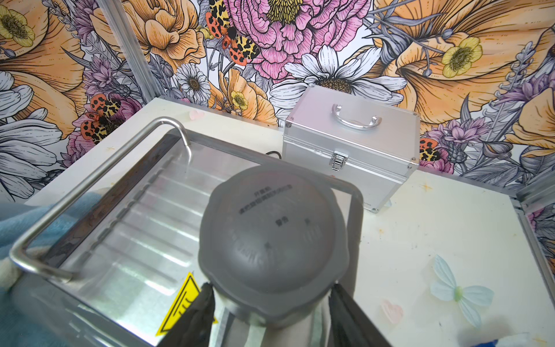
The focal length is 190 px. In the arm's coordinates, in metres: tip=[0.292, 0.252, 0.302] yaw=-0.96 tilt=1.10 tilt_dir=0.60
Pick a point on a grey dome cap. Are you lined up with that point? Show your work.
Grey dome cap: at (269, 239)
Where the gripper would land if it went straight down: (270, 323)
Offset right in the image ≈ -0.002 m
Offset up in the image ≈ 0.016 m
Image right, in the arm's axes = (cos(yaw), sin(yaw)) = (cos(-0.96), sin(-0.96)) = (0.574, -0.819)
Image up, in the arm's axes = (-sin(yaw), cos(yaw)) = (0.819, 0.574)
Move = offset right × image right + offset up × image up = -0.002 × (0.574, -0.819) + 0.016 × (0.819, 0.574) = (0.012, 0.011) m
Goal = tip + move = (0.292, 0.252) + (0.012, 0.011) = (0.304, 0.263) m
Distance to move = √(0.012² + 0.011²) = 0.016 m
Lined up (within 0.02 m)? 0.016 < 0.02, so yes
